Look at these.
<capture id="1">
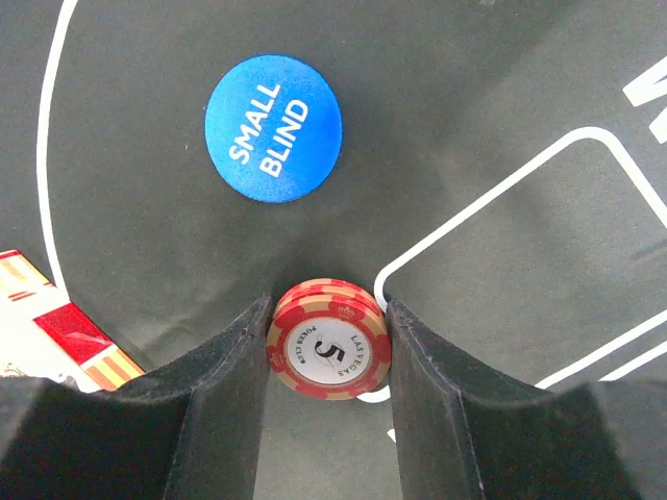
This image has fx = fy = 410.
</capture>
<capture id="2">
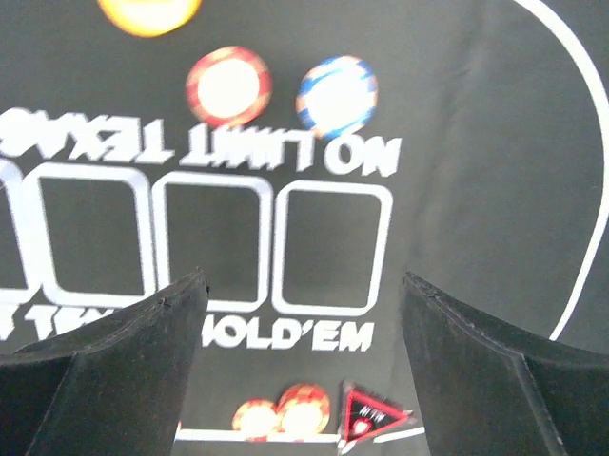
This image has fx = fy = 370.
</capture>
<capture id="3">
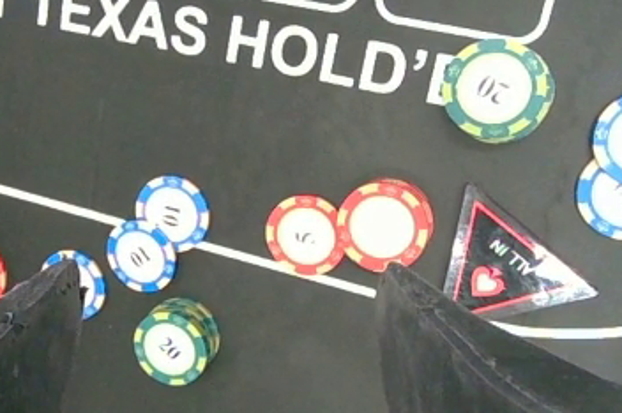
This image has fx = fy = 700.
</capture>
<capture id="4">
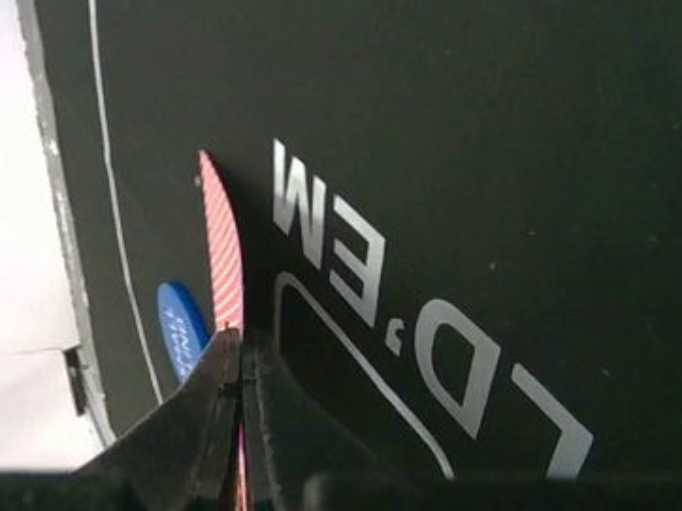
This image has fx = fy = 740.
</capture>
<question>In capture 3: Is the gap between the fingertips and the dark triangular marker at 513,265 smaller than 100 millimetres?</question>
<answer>no</answer>
